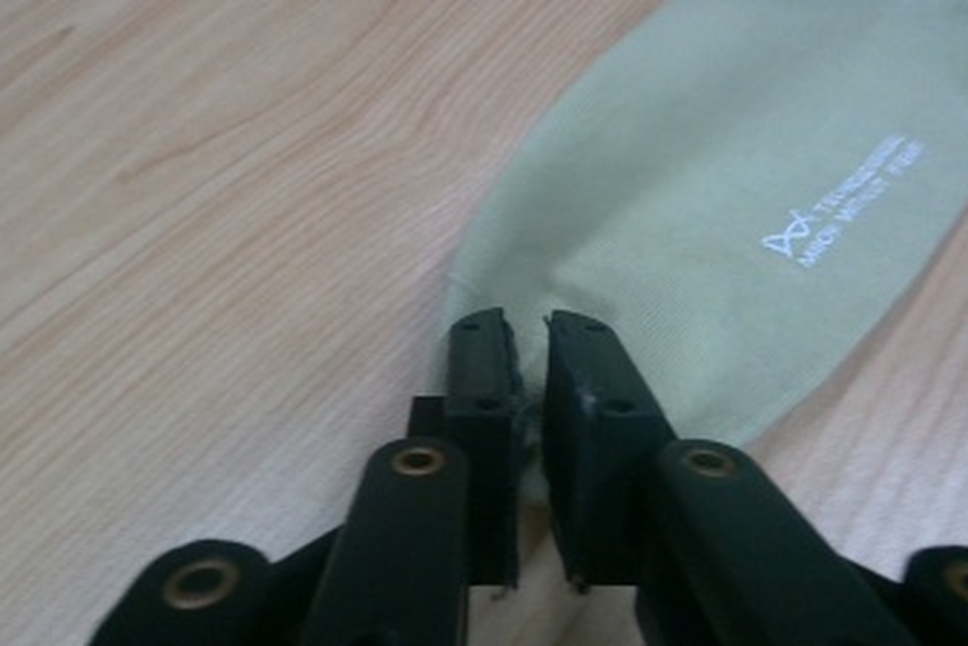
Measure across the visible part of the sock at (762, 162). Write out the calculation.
Real size ≈ 7.9 cm
Edge pixels: (624, 43), (906, 288)
Size in the image = √((906 − 624)² + (288 − 43)²) = 374 px
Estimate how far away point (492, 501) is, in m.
0.077
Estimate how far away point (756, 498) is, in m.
0.064
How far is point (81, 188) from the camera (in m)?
0.146
